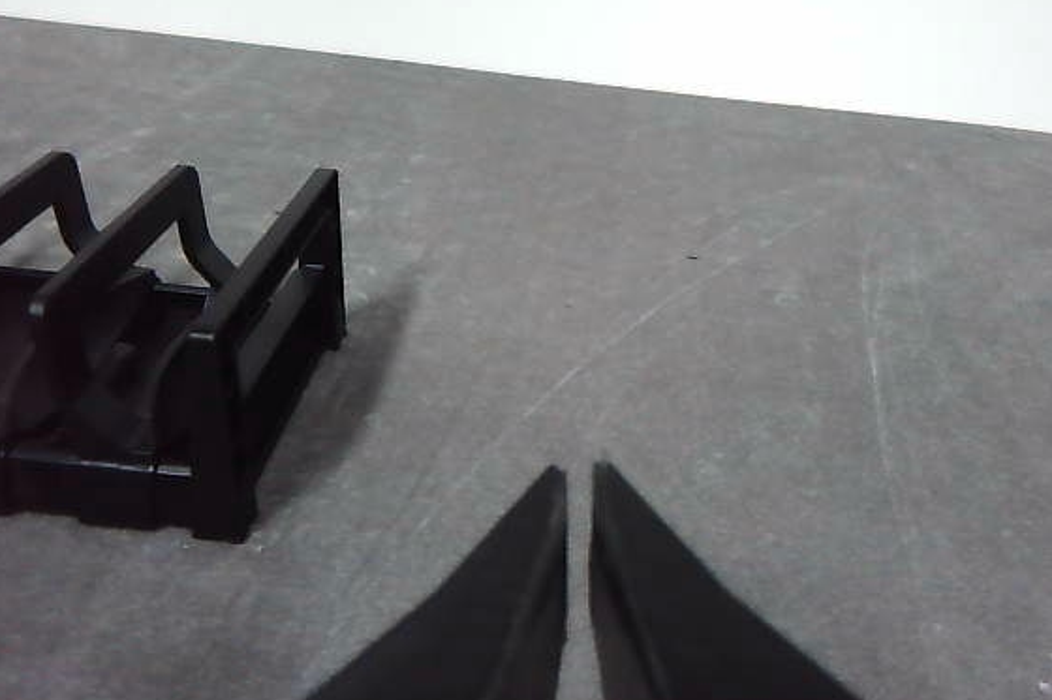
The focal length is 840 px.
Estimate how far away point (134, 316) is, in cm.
31.8
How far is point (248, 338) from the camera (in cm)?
29.5
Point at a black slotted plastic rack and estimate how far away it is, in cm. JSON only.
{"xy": [83, 419], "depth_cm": 25.5}
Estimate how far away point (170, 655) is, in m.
0.233
